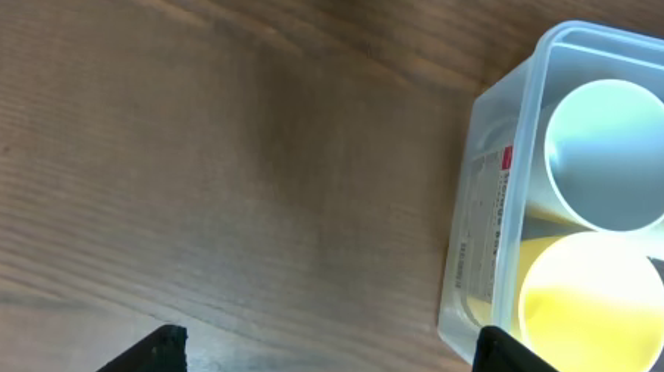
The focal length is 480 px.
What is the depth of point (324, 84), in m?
0.306
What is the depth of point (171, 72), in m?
0.293
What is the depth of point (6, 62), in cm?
28.0
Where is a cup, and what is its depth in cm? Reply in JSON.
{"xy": [608, 158], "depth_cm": 25.7}
